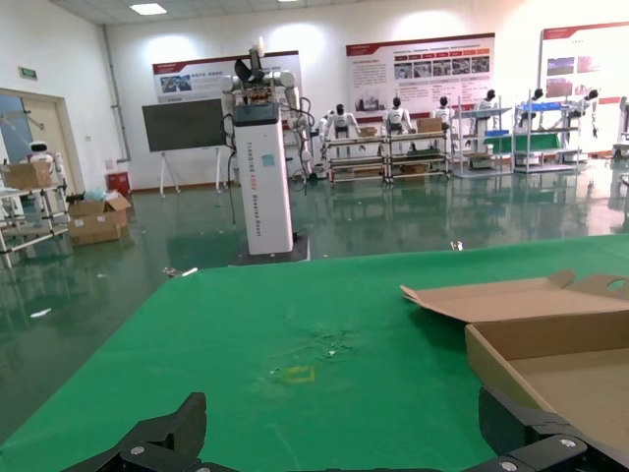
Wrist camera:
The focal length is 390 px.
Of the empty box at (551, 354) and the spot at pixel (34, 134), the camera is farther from the spot at pixel (34, 134).
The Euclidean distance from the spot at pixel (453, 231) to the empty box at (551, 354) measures three hundred fourteen centimetres.
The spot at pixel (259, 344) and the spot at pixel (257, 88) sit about two hundred fifty-seven centimetres from each other.
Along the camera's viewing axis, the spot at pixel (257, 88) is two hundred eighty-three centimetres out.
